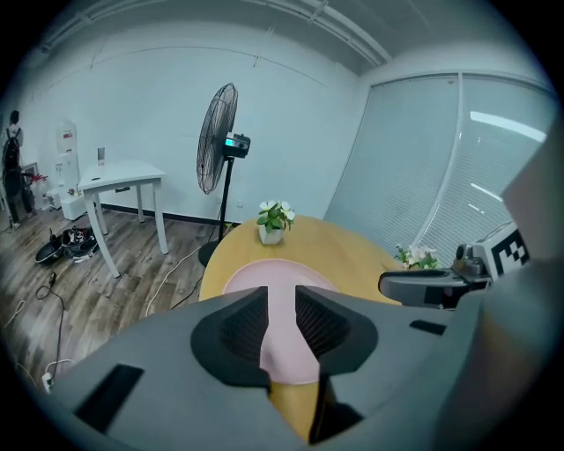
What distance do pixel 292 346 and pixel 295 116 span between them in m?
1.741

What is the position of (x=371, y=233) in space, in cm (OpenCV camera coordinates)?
(84.0, 9.9, 108.9)

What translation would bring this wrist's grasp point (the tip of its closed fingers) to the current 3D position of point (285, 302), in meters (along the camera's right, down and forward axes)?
(0.004, 0.116, 0.149)

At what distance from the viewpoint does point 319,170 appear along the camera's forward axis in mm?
1504

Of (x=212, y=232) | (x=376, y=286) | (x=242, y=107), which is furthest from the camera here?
(x=212, y=232)

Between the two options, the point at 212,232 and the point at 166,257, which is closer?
the point at 166,257

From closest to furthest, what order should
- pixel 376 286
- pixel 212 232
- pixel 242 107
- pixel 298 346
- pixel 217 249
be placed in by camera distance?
pixel 298 346, pixel 217 249, pixel 376 286, pixel 242 107, pixel 212 232

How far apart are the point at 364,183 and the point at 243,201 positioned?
4.559 ft

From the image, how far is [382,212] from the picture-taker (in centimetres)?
100.6

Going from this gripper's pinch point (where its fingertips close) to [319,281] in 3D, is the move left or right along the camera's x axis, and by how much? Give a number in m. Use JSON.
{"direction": "right", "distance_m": 0.088}

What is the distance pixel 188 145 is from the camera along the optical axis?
1.151 metres

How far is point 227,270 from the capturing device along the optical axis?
0.295 metres

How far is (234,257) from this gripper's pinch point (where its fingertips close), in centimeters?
26.9

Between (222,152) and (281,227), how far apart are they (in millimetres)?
768

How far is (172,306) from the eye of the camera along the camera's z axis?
661mm

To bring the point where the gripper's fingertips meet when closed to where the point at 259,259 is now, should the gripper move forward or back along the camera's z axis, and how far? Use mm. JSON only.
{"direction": "forward", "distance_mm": 257}

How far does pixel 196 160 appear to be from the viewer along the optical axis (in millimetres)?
1247

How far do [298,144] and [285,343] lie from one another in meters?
1.616

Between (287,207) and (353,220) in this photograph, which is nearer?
(287,207)

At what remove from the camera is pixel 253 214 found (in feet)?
5.567

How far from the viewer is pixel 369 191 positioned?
1.154 metres

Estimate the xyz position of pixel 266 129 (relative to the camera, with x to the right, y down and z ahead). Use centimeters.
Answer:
(-15.0, -101.8, 125.6)

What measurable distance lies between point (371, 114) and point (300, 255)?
1807 millimetres

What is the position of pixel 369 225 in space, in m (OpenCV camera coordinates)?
(0.842, 0.018, 1.121)

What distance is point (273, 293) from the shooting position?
0.883 feet

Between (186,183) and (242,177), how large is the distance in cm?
67.8
